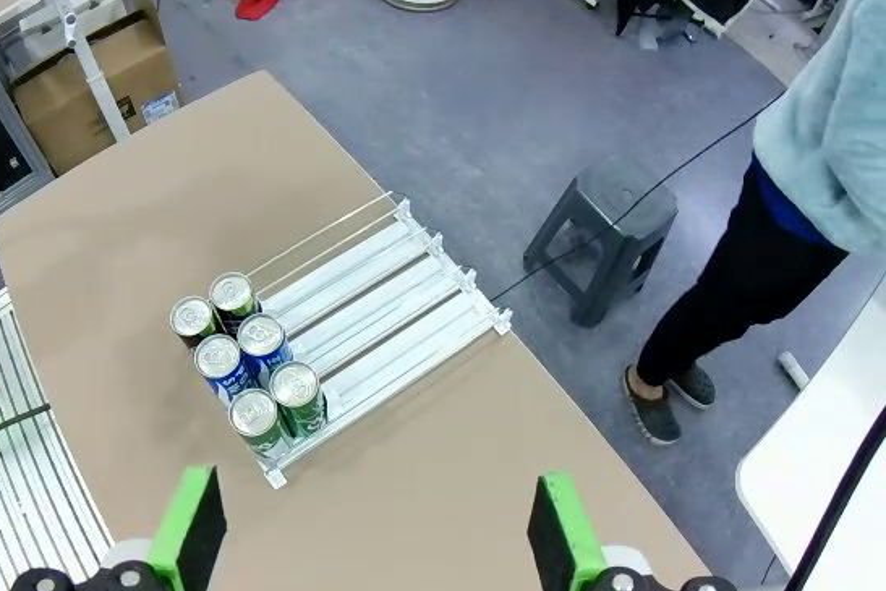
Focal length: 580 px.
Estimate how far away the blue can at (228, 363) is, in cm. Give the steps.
Real size ~ 4.6 cm
Edges: (207, 380), (240, 354)
Size in pixels = sqrt((240 - 207)**2 + (380 - 354)**2) = 42 px
Distance = focal length * real size / size in pixels = 580 * 4.6 / 42 = 63.5 cm
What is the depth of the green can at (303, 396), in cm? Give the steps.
Real size ~ 4.6 cm
Edges: (280, 408), (319, 388)
Size in pixels = sqrt((319 - 280)**2 + (408 - 388)**2) = 44 px
Distance = focal length * real size / size in pixels = 580 * 4.6 / 44 = 60.6 cm
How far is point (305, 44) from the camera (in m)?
2.35
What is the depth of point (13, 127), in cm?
161.6
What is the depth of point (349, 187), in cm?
90.0
